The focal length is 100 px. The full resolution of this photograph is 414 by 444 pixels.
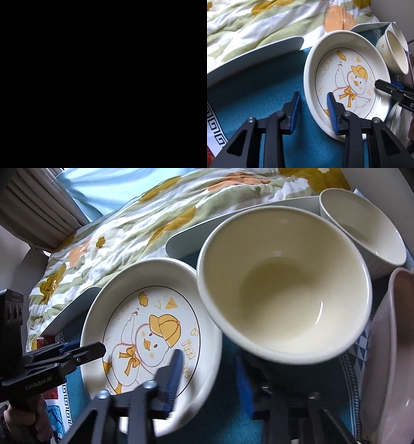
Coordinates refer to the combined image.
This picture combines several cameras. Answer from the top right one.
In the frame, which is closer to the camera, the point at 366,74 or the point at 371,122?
the point at 371,122

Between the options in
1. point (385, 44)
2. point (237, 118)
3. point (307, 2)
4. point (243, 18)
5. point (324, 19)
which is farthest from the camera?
point (324, 19)

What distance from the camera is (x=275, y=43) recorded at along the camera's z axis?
0.093m

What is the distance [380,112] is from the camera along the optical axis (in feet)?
0.467

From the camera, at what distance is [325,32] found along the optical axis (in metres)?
0.392

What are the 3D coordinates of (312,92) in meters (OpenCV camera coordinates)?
(0.002, 0.011, 0.122)

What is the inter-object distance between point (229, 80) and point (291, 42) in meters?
0.096

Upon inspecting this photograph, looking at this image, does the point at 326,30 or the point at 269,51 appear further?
the point at 326,30

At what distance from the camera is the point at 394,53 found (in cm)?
18.9

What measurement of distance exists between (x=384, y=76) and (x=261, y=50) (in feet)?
0.691

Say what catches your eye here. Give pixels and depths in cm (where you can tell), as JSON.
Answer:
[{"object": "yellow duck drawing", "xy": [353, 77], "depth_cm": 15.3}, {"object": "teal cloth", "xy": [257, 93], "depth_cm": 11.2}, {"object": "flowered quilt", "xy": [265, 11], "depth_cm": 26.9}, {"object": "cream bowl", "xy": [394, 55]}]

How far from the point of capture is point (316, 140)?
0.125 meters

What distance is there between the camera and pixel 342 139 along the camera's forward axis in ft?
0.319

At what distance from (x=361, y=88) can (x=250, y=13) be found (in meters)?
0.493

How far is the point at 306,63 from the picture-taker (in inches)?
4.19

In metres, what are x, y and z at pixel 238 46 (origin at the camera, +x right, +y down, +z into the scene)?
(-0.238, -0.110, 0.242)

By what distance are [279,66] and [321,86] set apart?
0.063 metres

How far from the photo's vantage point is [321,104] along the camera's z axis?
0.130 metres
